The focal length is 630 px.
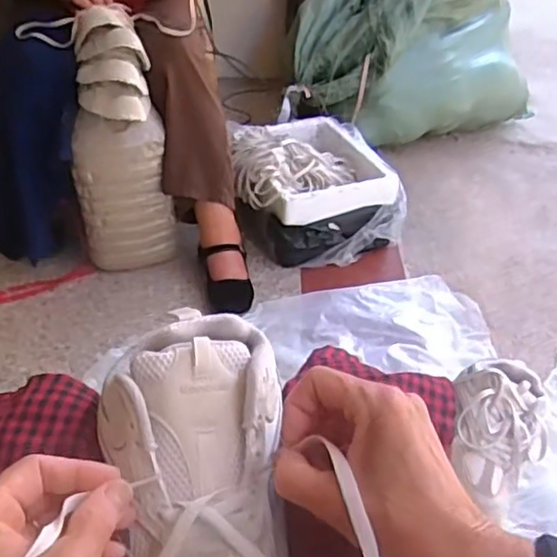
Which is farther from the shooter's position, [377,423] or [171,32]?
[171,32]

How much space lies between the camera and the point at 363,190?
1.25m

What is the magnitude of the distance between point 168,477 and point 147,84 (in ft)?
2.96

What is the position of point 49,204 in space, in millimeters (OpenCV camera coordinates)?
(-428, -138, 1170)

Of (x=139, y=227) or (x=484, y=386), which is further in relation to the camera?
(x=139, y=227)

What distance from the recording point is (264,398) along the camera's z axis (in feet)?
1.27

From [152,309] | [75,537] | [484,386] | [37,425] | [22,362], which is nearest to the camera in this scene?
[75,537]

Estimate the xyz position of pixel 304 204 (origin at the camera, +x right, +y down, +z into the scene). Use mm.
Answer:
(50, -141, 1218)

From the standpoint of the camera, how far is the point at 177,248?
1.28 metres

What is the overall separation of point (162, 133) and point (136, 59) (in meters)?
0.13

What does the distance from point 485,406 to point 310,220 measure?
533 millimetres

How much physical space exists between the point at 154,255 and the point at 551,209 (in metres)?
0.98

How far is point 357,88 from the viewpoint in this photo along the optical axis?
61.31 inches

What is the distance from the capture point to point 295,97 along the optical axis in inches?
62.58

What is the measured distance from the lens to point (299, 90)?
62.44 inches

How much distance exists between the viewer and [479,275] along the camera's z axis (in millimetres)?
1334

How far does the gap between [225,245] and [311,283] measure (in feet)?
0.63

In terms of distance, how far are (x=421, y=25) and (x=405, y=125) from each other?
234 millimetres

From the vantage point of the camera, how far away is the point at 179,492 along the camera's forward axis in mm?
356

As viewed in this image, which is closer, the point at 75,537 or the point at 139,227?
the point at 75,537

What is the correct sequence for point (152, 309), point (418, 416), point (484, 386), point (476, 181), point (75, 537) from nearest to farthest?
1. point (75, 537)
2. point (418, 416)
3. point (484, 386)
4. point (152, 309)
5. point (476, 181)

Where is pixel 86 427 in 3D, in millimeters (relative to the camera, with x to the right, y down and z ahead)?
(-121, 94, 392)

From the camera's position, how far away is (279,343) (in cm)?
112.7
